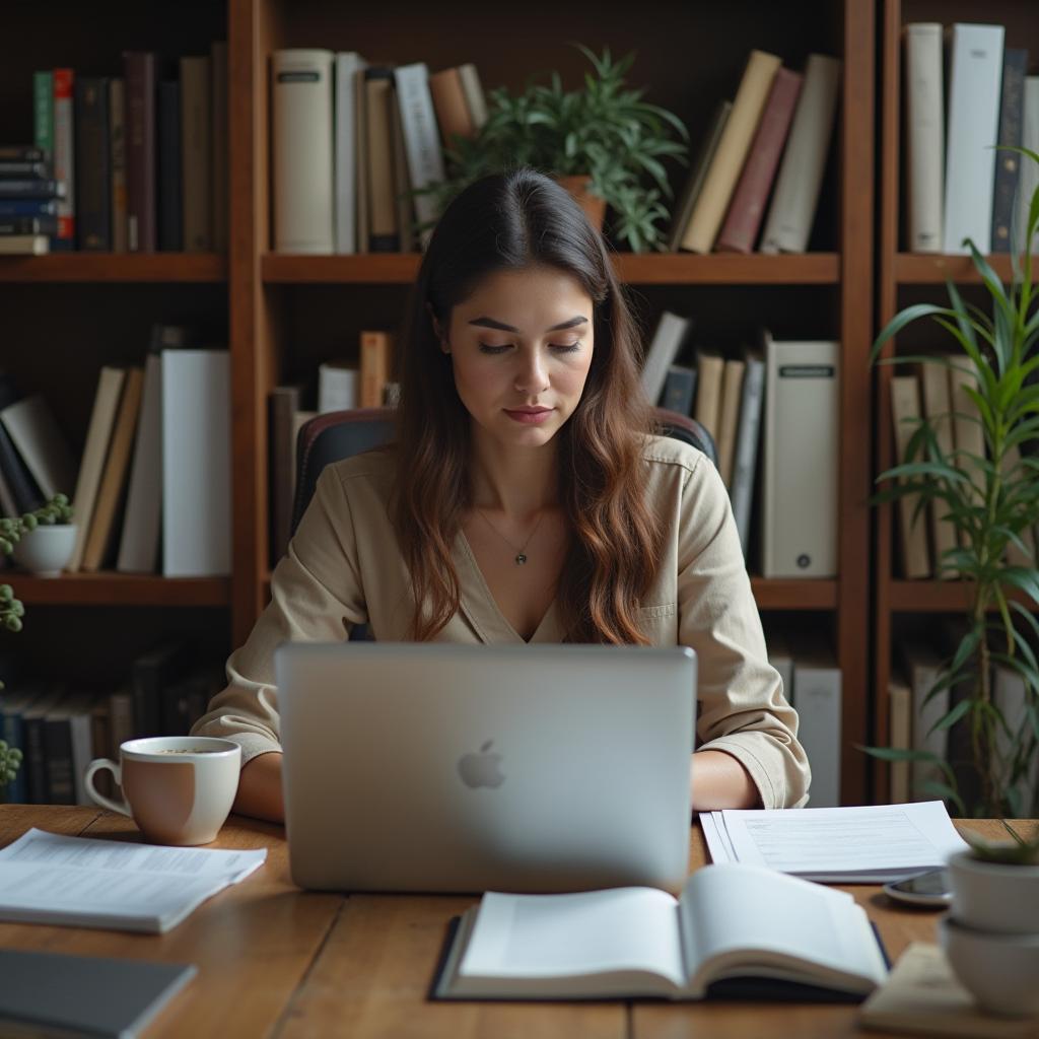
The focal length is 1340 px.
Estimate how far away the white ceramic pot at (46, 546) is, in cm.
234.6
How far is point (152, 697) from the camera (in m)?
2.428
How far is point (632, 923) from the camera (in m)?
0.890
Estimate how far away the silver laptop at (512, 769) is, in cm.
98.4
